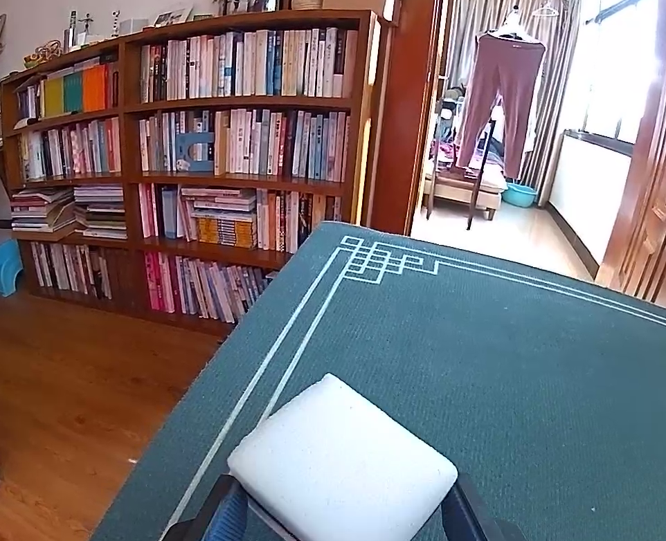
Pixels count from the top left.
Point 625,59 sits 2.56 metres from the camera.
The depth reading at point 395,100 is 1.26 metres.
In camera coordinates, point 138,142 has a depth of 1.36 metres.
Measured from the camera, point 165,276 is 1.52 metres away.
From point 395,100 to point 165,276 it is 1.01 metres.
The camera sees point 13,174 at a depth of 1.53 metres.
